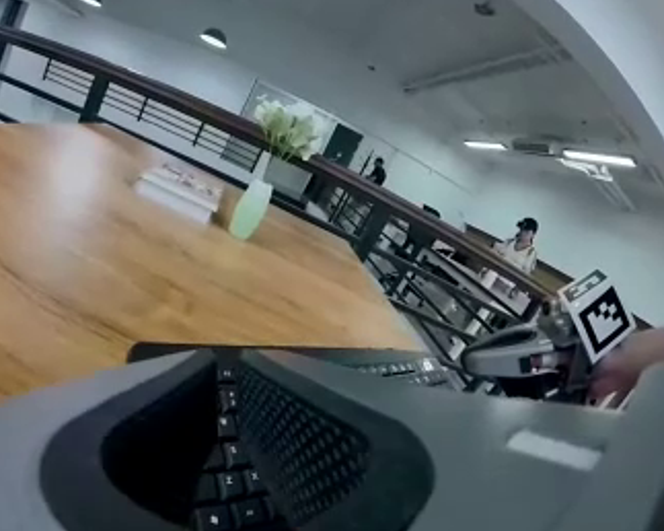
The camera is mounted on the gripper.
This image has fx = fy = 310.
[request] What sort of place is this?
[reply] An indoor room with a railing
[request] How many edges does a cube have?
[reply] A cube has twelve edges.
[request] Which is farther from the spot the photo was taken from, the keyboard at 231,486 or the point at 194,369?
[reply] The keyboard at 231,486 is farther.
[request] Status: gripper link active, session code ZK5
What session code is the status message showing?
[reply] The session code is ZK5.
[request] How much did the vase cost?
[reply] I can't tell what the vase cost from a photo.
[request] The point at 294,342 nearer to the lens than the point at 469,13? (yes/no)
[reply] yes
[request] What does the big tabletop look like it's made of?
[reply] It looks like it's made of wood.
[request] What's the camera depth reading for the point at 97,130? Use cm.
[reply] Approximately 68 cm.
